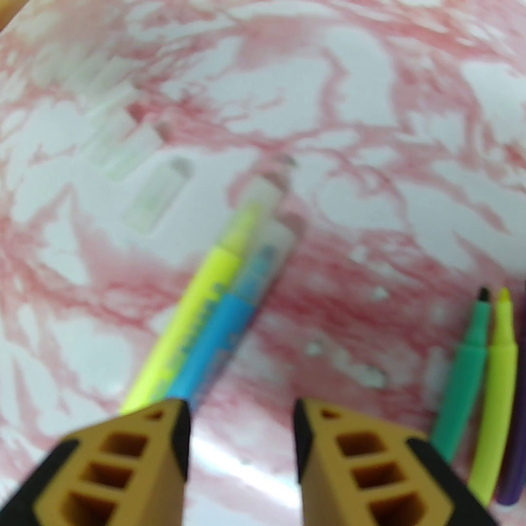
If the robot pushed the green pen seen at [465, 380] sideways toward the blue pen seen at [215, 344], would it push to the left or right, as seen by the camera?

left

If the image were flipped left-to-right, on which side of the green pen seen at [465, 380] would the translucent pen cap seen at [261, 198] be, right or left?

right

